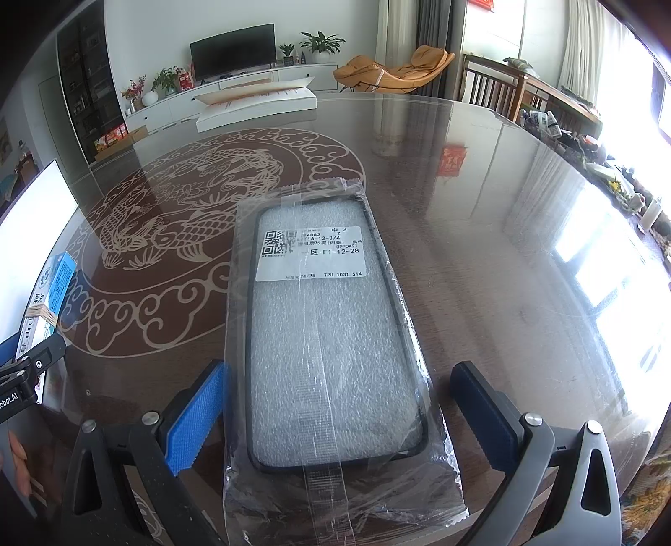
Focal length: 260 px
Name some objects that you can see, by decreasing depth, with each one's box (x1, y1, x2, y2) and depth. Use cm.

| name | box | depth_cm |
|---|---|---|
| white tv cabinet | [125, 64, 338, 132] | 180.6 |
| orange lounge chair | [333, 45, 455, 94] | 137.3 |
| white flat box | [196, 87, 317, 132] | 32.2 |
| packaged black phone case | [224, 180, 467, 544] | 8.5 |

